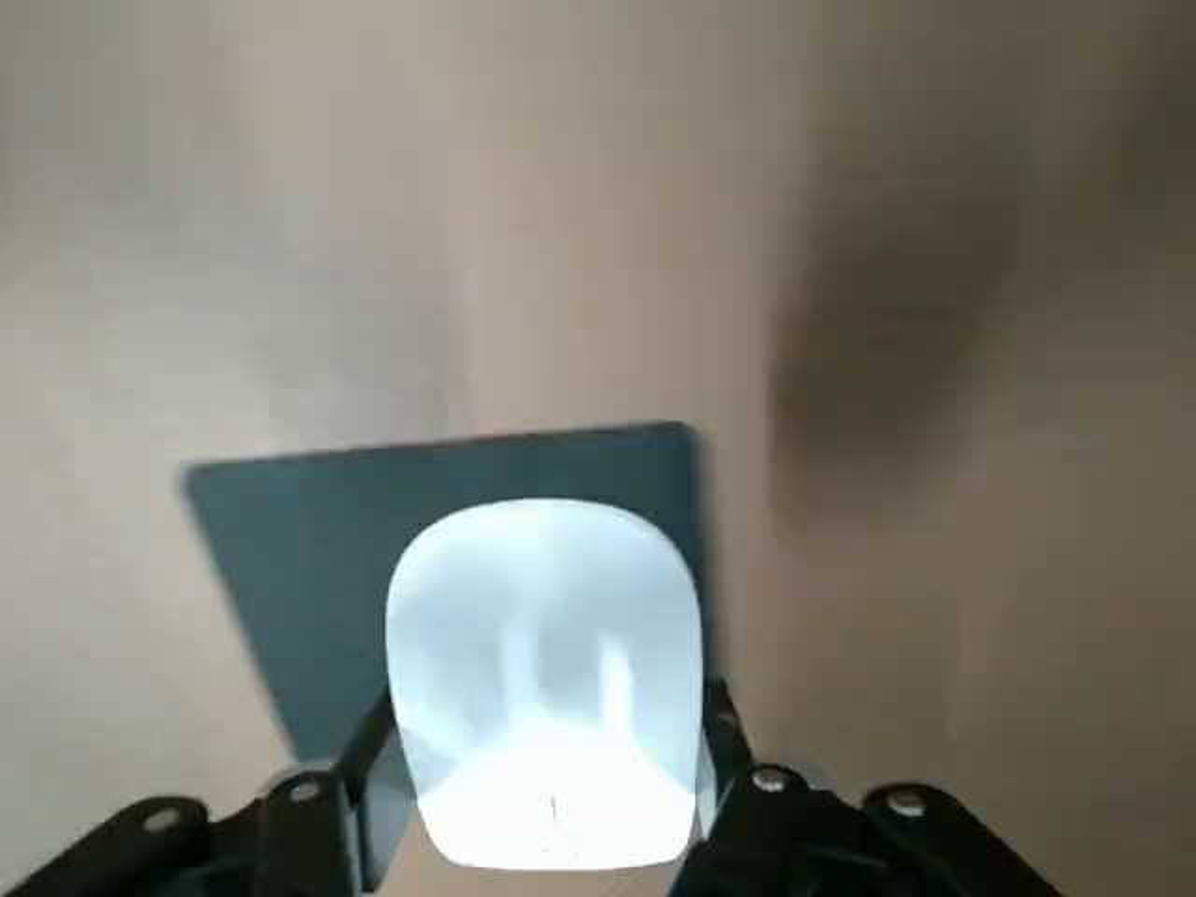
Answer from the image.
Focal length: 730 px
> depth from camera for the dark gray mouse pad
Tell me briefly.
About 29.0 centimetres from the camera.
